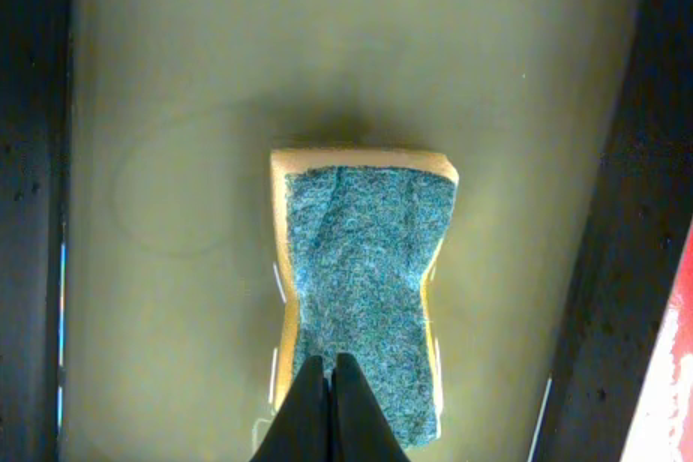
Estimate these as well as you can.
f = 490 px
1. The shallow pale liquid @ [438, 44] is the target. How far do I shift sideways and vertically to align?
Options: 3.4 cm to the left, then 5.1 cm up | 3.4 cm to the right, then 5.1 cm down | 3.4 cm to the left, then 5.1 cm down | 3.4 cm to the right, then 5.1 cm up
3.4 cm to the right, then 5.1 cm up
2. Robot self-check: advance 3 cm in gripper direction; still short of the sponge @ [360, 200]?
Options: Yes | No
Yes
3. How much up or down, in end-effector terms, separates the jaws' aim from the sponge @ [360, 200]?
1.3 cm up
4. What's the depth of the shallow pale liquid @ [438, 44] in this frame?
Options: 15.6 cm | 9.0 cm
15.6 cm
